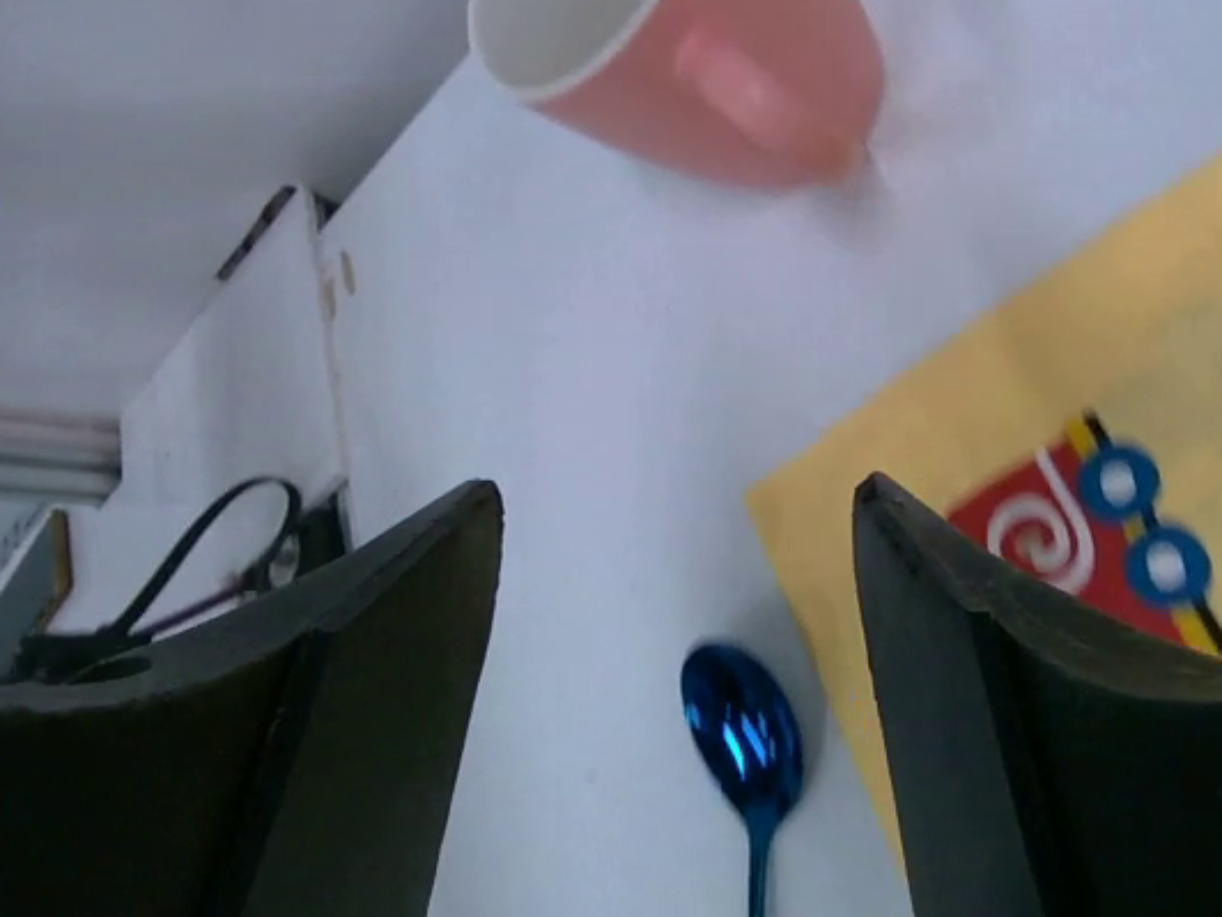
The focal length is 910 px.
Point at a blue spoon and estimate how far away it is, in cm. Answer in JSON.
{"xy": [747, 727], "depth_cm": 24.6}
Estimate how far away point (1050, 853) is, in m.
0.066
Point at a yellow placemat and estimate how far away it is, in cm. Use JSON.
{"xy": [1163, 417], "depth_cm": 20.6}
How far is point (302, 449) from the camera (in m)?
0.469
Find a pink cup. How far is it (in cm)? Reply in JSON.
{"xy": [660, 26], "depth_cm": 19.9}
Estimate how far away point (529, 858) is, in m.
0.317
